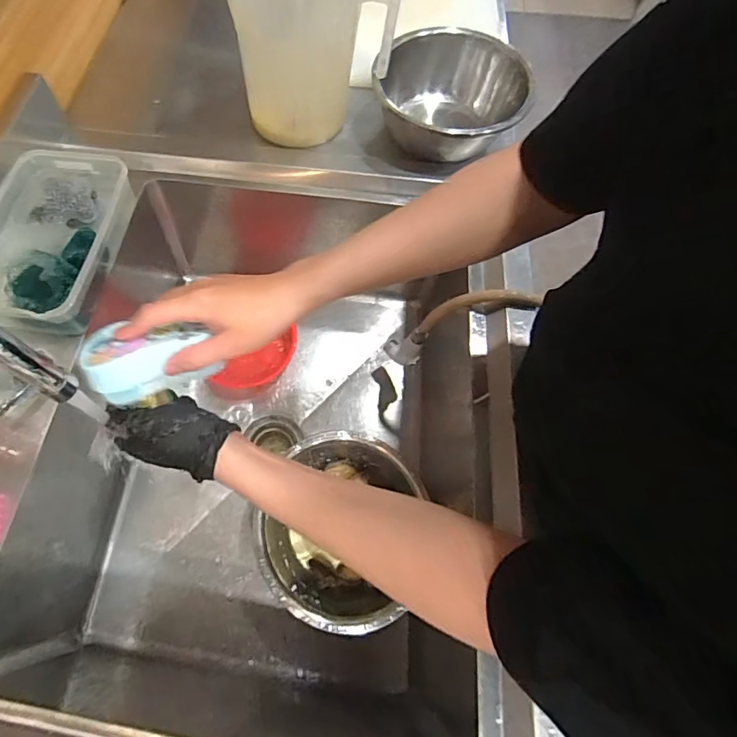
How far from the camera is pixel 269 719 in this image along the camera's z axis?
64.1 cm

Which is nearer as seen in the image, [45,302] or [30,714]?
[30,714]

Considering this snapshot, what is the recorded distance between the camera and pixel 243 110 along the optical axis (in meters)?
0.71

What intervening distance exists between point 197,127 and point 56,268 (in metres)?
0.33

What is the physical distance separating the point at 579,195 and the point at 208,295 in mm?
316

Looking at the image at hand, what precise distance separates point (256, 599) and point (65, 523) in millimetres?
313

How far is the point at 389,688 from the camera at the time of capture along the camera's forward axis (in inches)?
30.83

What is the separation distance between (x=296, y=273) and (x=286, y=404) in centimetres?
53.7

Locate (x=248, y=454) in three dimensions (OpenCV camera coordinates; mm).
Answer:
(-103, 69, 410)

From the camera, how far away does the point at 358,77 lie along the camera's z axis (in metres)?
0.77

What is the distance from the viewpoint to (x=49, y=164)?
0.61 meters

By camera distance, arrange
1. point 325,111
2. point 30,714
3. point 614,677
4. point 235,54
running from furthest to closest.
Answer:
point 235,54
point 325,111
point 30,714
point 614,677

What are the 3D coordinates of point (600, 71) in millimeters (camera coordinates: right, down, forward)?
(166, -218, 350)

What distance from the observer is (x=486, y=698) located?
0.55m

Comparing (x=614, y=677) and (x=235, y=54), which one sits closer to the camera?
(x=614, y=677)

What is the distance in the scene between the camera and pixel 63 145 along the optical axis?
26.77 inches

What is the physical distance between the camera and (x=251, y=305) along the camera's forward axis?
1.261 feet

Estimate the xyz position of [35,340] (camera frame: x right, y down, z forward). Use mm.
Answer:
(-437, -37, 576)

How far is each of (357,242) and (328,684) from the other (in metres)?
0.67

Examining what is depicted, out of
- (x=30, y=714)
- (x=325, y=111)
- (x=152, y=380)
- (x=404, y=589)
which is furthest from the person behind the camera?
(x=325, y=111)

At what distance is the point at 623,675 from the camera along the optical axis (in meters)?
0.32

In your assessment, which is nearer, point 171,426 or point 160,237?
point 171,426

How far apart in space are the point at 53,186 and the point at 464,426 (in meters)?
0.81
